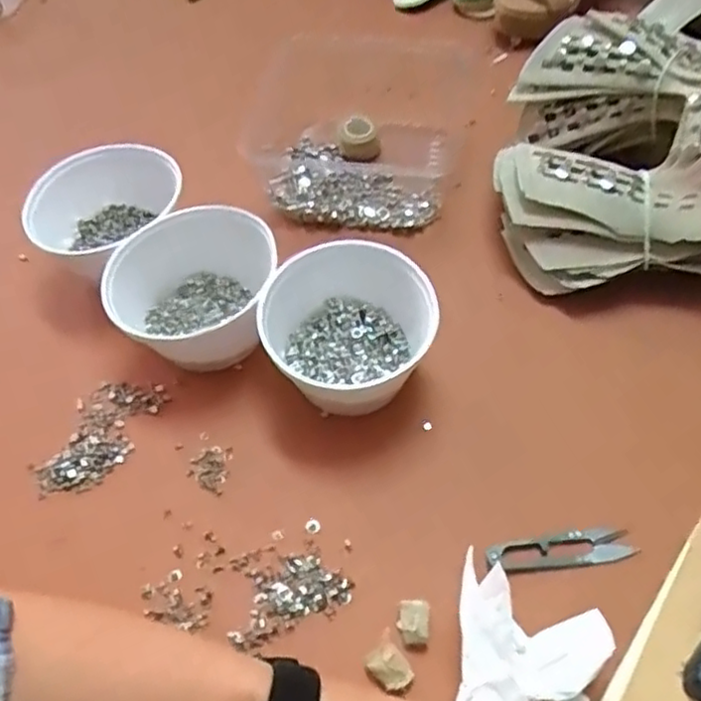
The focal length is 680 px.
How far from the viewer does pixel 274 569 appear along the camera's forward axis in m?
0.467

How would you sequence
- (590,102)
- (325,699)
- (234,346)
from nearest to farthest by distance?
(325,699), (234,346), (590,102)

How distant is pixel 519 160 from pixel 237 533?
0.377 meters

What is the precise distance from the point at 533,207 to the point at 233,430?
30.0 cm

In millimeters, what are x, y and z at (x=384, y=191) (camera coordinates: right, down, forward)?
(33, -152, 653)

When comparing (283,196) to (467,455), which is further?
(283,196)

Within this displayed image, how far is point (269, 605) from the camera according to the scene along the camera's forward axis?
0.455 meters

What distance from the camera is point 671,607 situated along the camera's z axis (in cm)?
44.4

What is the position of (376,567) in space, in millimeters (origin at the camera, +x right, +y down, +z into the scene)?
(18, 149, 471)

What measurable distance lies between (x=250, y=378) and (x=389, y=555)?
17.8 cm

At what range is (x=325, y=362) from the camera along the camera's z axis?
514mm

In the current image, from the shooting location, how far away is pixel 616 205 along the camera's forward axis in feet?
1.779

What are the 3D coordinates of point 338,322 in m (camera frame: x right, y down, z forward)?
(-0.010, -0.023, 0.551)

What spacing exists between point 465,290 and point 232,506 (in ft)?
0.884

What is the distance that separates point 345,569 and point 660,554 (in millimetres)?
216

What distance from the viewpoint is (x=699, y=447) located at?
508 mm

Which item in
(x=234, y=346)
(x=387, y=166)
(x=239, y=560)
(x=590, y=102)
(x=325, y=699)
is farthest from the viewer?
(x=387, y=166)

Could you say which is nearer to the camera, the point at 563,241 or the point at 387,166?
the point at 563,241

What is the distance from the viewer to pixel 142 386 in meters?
0.558

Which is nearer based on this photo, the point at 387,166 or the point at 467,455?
the point at 467,455

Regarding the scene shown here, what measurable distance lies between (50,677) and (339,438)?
11.27 inches

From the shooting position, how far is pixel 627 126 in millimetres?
593

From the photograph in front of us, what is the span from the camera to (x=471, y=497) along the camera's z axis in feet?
1.629
